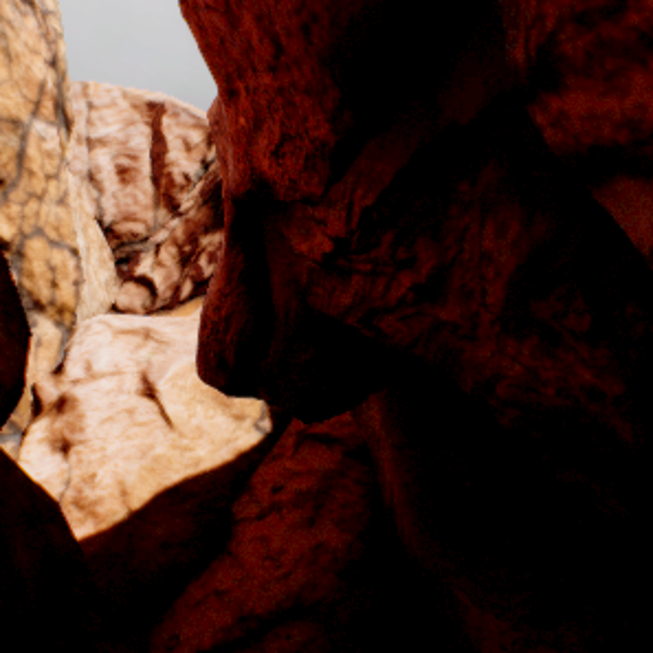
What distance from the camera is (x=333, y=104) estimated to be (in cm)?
609

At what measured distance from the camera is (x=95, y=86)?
141ft

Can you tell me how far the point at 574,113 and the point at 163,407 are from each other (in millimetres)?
18224

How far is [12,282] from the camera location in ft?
15.0

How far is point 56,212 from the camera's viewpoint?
70.9 ft

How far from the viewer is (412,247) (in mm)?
7145

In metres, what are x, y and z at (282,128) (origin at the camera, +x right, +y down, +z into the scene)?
(-0.47, -2.04, 7.11)

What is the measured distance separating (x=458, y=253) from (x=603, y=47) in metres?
4.06

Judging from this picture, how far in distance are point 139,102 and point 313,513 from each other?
106 ft

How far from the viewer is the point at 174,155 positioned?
122 feet

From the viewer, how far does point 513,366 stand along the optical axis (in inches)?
238

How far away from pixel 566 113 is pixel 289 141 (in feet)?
15.6

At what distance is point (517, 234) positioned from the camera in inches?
197

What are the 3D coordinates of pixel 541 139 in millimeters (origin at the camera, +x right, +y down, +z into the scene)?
(951, -853, 3287)

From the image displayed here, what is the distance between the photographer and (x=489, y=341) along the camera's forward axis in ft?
21.5

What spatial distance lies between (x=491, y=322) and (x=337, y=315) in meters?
3.00

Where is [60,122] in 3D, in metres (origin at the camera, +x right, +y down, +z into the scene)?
(-9.68, -7.45, 24.07)
